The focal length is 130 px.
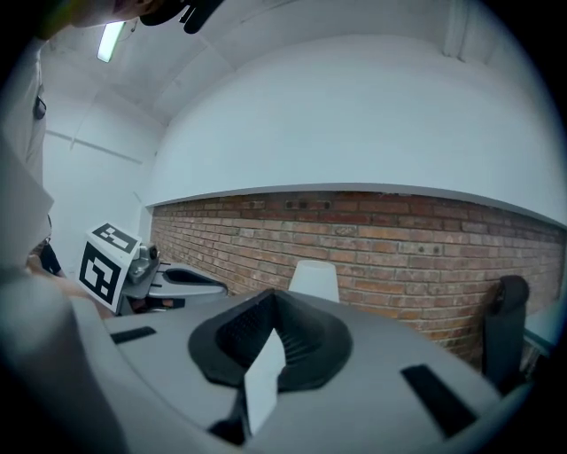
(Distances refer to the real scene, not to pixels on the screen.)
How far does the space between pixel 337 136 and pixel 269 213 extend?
0.503 meters

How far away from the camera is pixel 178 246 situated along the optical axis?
3.735ft

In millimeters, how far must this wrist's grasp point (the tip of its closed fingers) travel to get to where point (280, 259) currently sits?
581

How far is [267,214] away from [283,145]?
1.197 feet

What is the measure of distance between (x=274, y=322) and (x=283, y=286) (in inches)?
23.47

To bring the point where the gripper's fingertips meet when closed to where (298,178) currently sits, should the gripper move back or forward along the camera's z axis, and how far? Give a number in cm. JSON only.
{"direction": "forward", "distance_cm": 43.0}

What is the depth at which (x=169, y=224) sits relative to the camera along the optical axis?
4.253 feet

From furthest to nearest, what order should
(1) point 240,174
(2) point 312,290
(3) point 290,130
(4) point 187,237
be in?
1. (4) point 187,237
2. (1) point 240,174
3. (3) point 290,130
4. (2) point 312,290

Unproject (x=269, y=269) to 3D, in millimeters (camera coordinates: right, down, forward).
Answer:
(-57, 230, 694)

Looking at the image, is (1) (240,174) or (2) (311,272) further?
(1) (240,174)

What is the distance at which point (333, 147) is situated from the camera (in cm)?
48.8

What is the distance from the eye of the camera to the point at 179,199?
1.020 meters

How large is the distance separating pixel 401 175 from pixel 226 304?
60.7cm

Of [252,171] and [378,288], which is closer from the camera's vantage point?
[378,288]

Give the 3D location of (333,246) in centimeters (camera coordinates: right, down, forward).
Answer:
(23.9, 9.0, 57.6)

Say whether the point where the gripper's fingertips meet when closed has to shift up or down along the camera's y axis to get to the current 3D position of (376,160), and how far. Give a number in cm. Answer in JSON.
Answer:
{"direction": "up", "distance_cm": 30.4}

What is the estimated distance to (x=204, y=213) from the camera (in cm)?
99.9

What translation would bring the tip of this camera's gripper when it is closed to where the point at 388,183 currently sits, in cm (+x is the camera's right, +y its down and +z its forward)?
(39.6, -20.5, 28.7)

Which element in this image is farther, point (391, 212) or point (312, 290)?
point (391, 212)

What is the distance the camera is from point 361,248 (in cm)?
52.4

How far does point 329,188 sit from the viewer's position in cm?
53.8

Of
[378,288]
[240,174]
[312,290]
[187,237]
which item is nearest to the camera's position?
[312,290]

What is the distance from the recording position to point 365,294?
1.590 feet

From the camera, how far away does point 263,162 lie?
62.3cm

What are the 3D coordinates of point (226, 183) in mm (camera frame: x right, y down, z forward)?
(-309, -241, 716)

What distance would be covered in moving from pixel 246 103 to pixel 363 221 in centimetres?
111.2

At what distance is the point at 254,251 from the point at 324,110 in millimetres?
836
